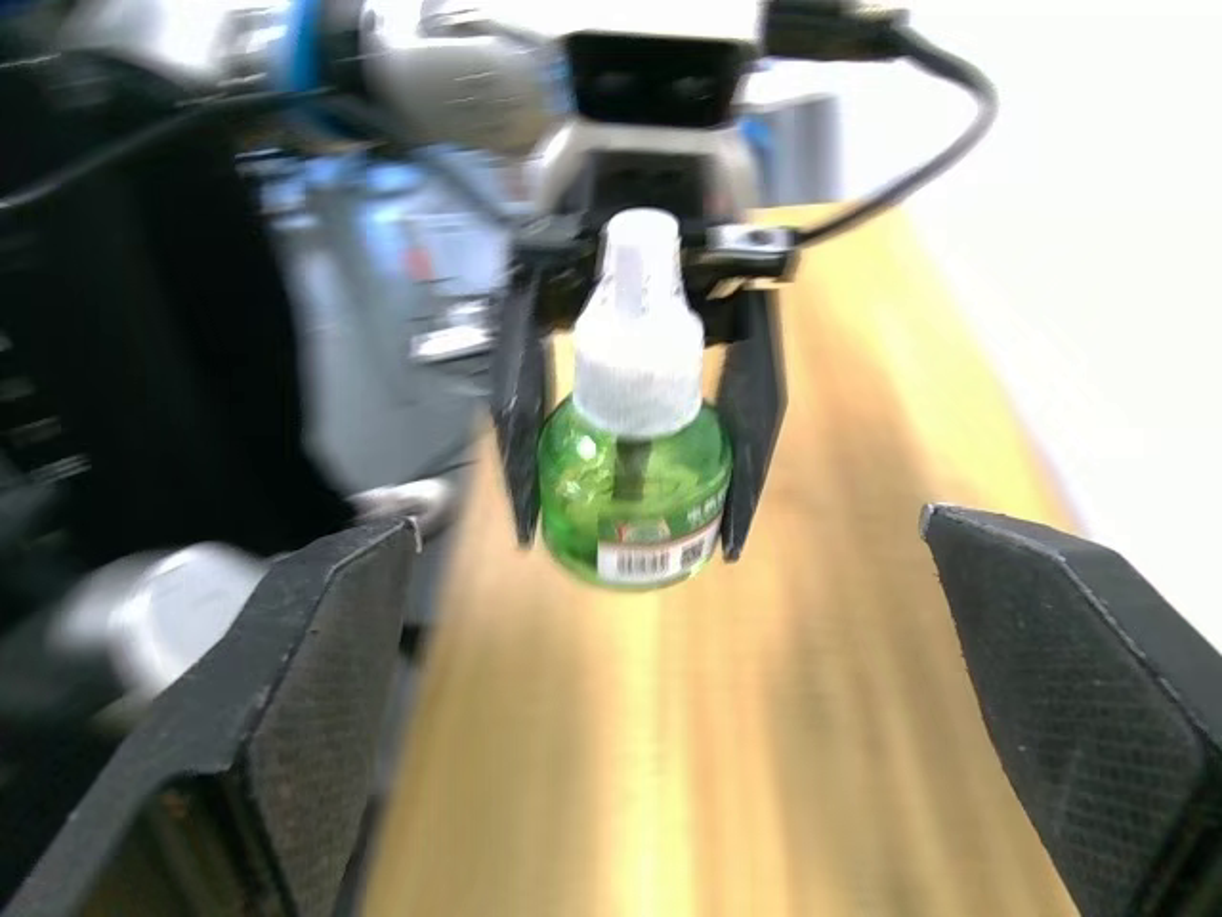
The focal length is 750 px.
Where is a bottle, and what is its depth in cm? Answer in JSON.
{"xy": [634, 453], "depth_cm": 14.7}
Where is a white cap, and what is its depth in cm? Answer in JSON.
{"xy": [638, 335], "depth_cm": 13.4}
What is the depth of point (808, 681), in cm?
30.5
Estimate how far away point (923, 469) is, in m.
0.38
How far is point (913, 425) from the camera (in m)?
0.40
